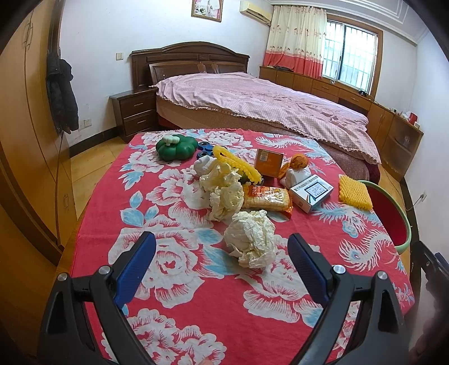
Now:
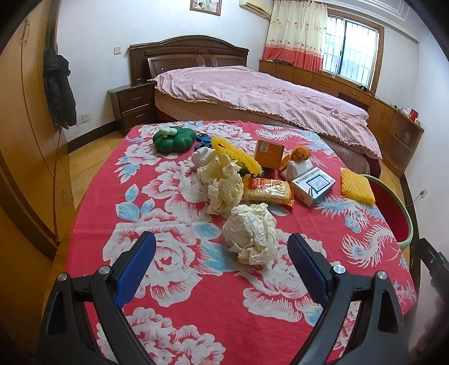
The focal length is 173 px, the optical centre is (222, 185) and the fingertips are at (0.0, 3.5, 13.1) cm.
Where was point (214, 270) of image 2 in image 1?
[216, 273]
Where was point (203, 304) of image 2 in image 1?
[204, 306]
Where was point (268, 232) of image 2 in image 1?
[267, 238]
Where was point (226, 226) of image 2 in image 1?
[227, 232]
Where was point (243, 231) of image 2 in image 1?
[243, 236]
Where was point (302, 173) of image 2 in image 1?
[300, 181]
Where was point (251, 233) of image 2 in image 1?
[251, 239]
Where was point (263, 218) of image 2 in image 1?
[262, 224]
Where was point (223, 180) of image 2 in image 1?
[225, 189]
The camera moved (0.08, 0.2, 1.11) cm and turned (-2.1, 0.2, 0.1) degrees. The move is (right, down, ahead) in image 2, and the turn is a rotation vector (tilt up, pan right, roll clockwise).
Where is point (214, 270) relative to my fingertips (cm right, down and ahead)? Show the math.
Match in image 1: (216, 273)
Lens distortion: small
Without the rotation = (216, 273) rotated by (2.1, -0.2, -0.1) degrees = (216, 265)
Shift in y = 265 − 270 = -5 px, too small to triangulate
Estimated depth ≈ 17.3 cm
Right of the camera ≈ -0.9 cm
Down from the camera ≈ 9.3 cm
From the fingertips = (right, down, depth) − fingertips = (-0.9, 9.3, 17.3) − (0.0, 3.5, 13.1) = (-0.9, 5.8, 4.2) cm
Between the fingers? no
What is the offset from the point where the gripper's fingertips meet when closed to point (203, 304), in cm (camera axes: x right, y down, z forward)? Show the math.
Match in image 1: (204, 306)
Lens distortion: too large to triangulate
Estimated depth ≈ 14.3 cm
Right of the camera ≈ -1.9 cm
Down from the camera ≈ 11.9 cm
From the fingertips = (right, down, depth) − fingertips = (-1.9, 11.9, 14.3) − (0.0, 3.5, 13.1) = (-1.9, 8.4, 1.2) cm
Between the fingers? no
